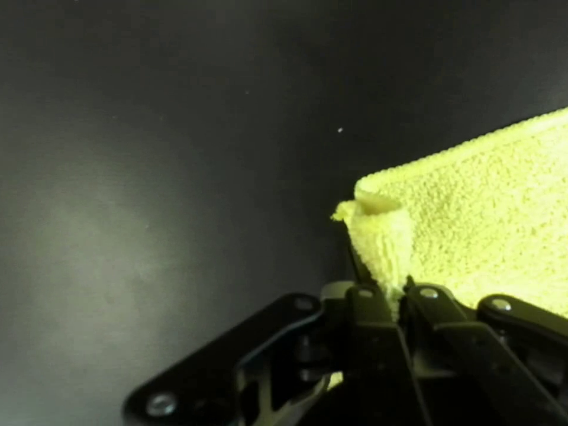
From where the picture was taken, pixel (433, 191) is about 6.7 in away.
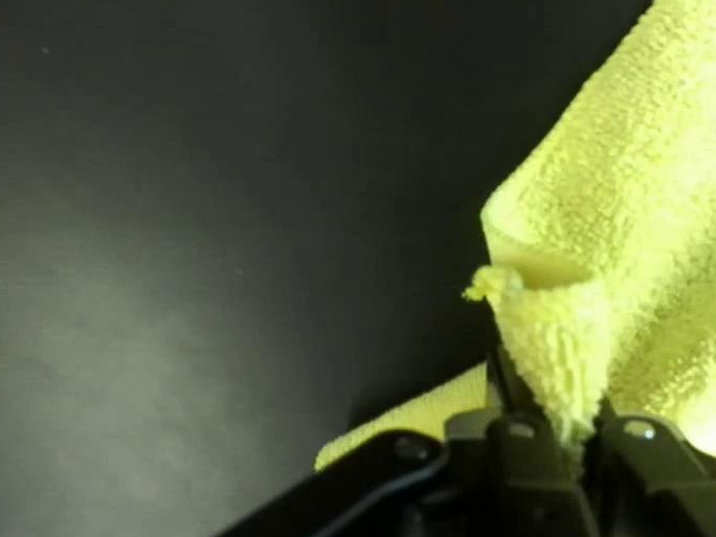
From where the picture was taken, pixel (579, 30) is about 7.5 in away.
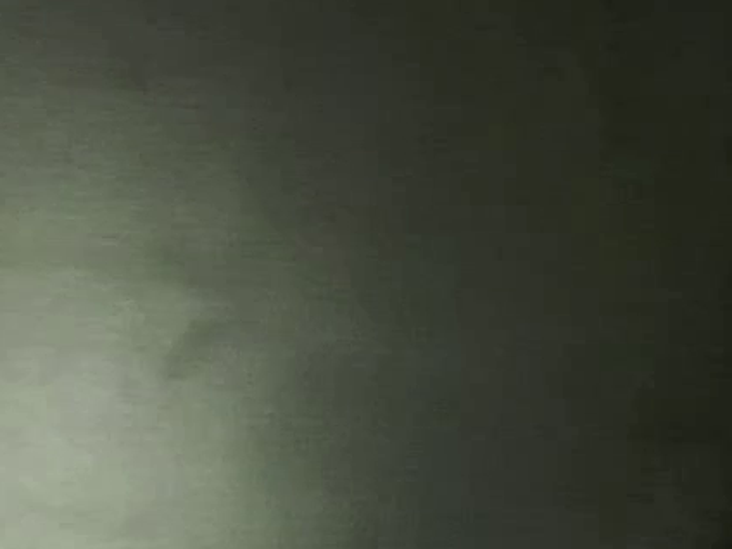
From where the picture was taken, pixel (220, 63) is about 8.5 in away.
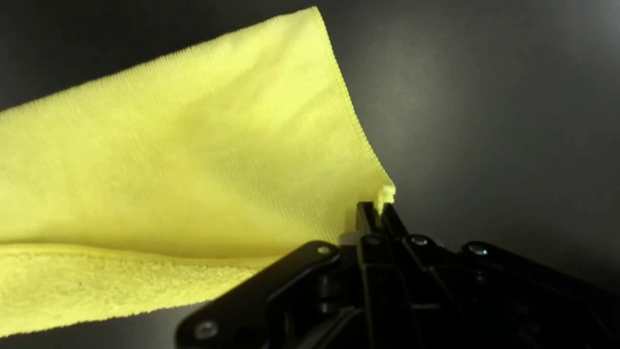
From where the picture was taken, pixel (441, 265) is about 4.2 in away.
